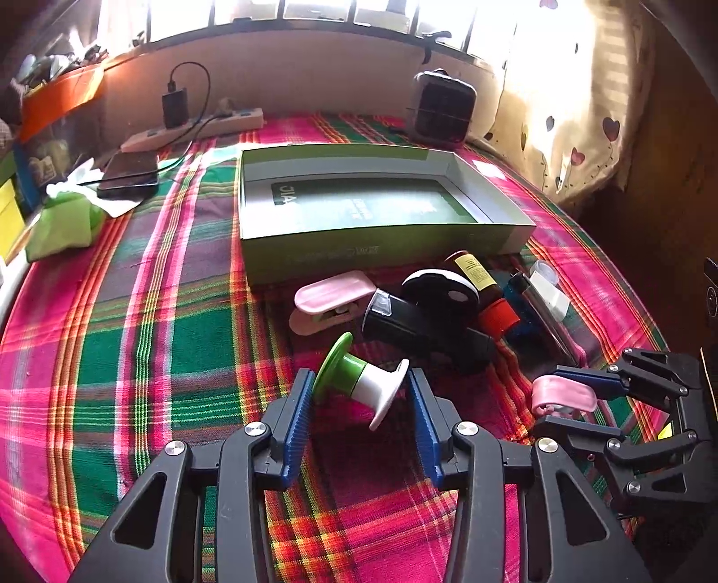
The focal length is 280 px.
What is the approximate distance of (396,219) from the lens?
228 mm

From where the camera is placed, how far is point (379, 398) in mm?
103

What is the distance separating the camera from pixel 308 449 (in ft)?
0.358

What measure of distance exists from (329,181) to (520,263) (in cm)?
20.0

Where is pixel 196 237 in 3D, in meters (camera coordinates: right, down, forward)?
(-0.125, -0.052, 0.183)

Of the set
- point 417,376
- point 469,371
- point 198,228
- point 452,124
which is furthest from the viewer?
point 452,124

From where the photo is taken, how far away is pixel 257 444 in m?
0.071

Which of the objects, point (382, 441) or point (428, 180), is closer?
point (382, 441)

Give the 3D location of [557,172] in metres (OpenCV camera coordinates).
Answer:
(0.471, -0.313, 0.474)

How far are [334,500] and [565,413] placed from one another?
0.132 m

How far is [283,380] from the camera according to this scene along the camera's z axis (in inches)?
5.06

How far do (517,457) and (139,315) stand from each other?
0.202m

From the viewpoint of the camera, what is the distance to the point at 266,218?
8.00 inches

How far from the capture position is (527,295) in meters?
0.158

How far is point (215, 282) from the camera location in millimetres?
158

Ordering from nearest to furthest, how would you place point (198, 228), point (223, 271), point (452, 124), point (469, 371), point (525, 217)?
1. point (469, 371)
2. point (223, 271)
3. point (198, 228)
4. point (525, 217)
5. point (452, 124)

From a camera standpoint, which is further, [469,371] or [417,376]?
[469,371]

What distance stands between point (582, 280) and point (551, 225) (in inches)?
4.26

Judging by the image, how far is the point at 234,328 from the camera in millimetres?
142

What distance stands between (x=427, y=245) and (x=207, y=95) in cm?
54.5

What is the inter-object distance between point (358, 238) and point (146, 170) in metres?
0.286

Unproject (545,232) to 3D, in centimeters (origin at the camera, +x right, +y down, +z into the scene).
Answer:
(23.9, -9.2, 28.4)
